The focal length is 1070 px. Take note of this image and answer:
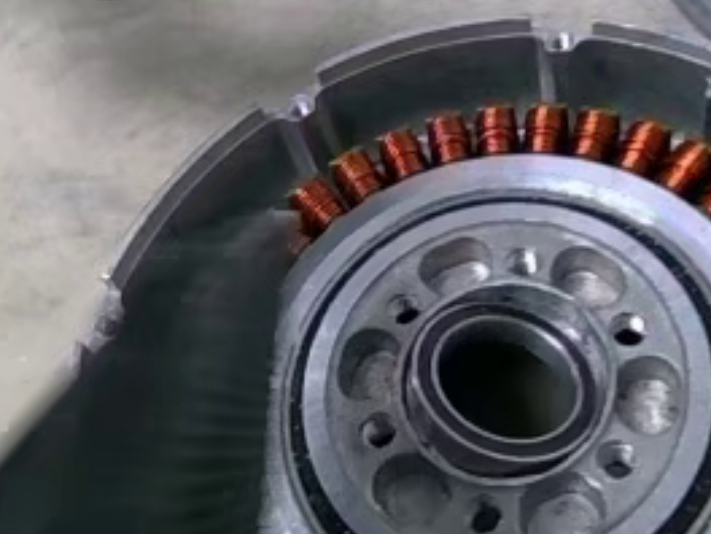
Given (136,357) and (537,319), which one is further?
(537,319)

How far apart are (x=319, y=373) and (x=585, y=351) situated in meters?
0.028

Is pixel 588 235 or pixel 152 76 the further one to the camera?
pixel 152 76

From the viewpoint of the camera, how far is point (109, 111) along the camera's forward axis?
165mm

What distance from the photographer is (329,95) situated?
5.10 inches

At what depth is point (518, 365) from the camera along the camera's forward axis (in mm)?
115

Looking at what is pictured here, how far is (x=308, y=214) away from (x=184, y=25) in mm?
62

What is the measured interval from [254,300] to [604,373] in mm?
38

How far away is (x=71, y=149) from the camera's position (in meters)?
0.163

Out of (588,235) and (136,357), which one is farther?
(588,235)

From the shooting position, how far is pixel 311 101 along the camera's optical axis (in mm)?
128

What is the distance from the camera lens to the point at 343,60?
131 millimetres

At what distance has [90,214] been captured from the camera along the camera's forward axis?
0.510 feet

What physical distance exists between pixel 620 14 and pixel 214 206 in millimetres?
74

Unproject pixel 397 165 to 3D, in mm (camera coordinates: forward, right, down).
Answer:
(124, 5, -12)

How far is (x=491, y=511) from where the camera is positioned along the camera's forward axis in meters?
0.108

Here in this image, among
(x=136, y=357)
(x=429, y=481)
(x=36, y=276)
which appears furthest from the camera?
(x=36, y=276)

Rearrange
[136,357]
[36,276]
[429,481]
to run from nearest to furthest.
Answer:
[136,357], [429,481], [36,276]

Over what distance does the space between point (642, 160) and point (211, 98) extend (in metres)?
0.071

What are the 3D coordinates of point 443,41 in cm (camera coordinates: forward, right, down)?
(13.1, 1.1, -2.8)

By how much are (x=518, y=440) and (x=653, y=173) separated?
0.036m

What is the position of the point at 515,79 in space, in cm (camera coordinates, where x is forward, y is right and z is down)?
(13.4, 2.0, -2.4)

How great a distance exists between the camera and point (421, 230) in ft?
0.391
